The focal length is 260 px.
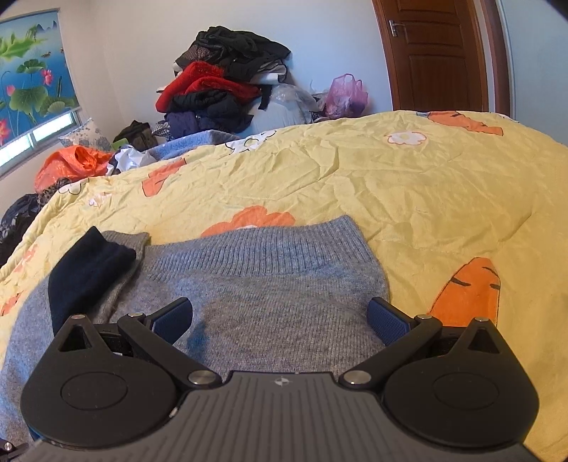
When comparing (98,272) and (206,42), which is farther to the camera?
(206,42)

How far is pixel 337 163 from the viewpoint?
0.324 metres

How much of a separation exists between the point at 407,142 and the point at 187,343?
14.26 inches

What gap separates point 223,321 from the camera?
0.151 m

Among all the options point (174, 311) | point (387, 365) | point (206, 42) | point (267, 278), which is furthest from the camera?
point (206, 42)

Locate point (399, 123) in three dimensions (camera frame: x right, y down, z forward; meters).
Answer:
(0.211, -0.204, 0.406)

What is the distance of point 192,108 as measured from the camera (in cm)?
139.4

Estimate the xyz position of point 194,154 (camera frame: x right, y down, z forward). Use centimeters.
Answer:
(-18.6, -18.0, 52.8)

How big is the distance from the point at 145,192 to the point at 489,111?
2.469 m

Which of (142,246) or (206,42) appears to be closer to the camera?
(142,246)

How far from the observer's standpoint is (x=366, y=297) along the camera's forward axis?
0.473ft

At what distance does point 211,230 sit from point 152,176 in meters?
0.331

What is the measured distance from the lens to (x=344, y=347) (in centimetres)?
10.7

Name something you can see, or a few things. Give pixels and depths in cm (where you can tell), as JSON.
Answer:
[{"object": "orange bag", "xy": [71, 164], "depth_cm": 73.5}, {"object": "sweater", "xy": [277, 302], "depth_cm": 15.6}, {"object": "pink bag", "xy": [346, 94], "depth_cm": 159.4}, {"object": "wooden door", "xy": [436, 53], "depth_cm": 141.9}, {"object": "navy cuff", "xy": [85, 277]}]

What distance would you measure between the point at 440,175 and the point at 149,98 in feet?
9.126

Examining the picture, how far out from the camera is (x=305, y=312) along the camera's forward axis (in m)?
0.145

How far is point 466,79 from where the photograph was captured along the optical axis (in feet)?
4.787

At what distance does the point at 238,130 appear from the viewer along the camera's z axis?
153.9cm
